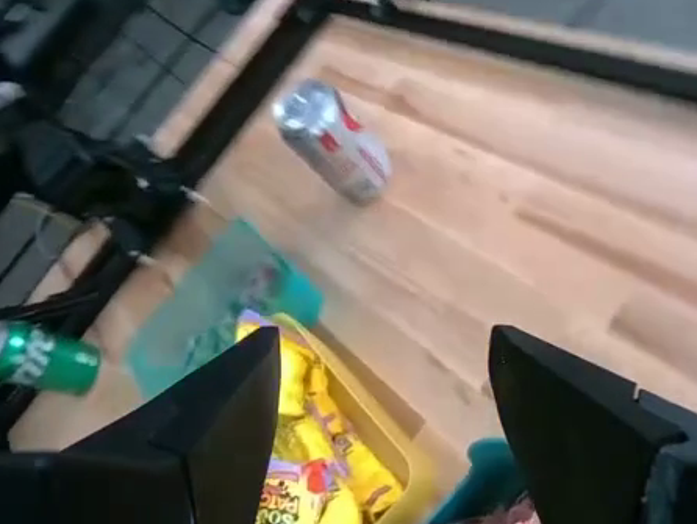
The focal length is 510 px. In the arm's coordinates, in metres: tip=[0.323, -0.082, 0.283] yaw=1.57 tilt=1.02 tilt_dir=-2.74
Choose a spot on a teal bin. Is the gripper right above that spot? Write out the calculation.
Teal bin: pixel (488, 488)
Spot straight below the gripper: (602, 488)
Gap right in the picture ≈ -0.062 m
Gap up in the picture ≈ 0.000 m
Picture right, in the arm's axes = (cos(yaw), sin(yaw)) = (cos(1.57), sin(1.57)) = (0.001, 1.000)
Picture up, in the arm's axes = (-sin(yaw), cos(yaw)) = (-1.000, 0.001)
Move = gap right × picture right + gap up × picture up = -0.062 × (0.001, 1.000) + 0.000 × (-1.000, 0.001) = (0.000, -0.062) m
Target = tip + move = (0.323, -0.082) + (0.000, -0.062) = (0.323, -0.144) m
Distance to move = √(0.000² + (-0.062)²) = 0.062 m
Lined up (within 0.02 m)? 0.062 ≥ 0.02, so no
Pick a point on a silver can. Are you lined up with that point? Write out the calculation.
Silver can: pixel (343, 150)
Spot straight below the gripper: (602, 488)
Gap right in the picture ≈ -0.138 m
Gap up in the picture ≈ 0.278 m
Picture right, in the arm's axes = (cos(yaw), sin(yaw)) = (cos(1.57), sin(1.57)) = (0.001, 1.000)
Picture up, in the arm's axes = (-sin(yaw), cos(yaw)) = (-1.000, 0.001)
Move = gap right × picture right + gap up × picture up = -0.138 × (0.001, 1.000) + 0.278 × (-1.000, 0.001) = (-0.278, -0.138) m
Target = tip + move = (0.323, -0.082) + (-0.278, -0.138) = (0.045, -0.220) m
Distance to move = √((-0.278)² + (-0.138)²) = 0.310 m
Lined up (within 0.02 m)? 0.310 ≥ 0.02, so no
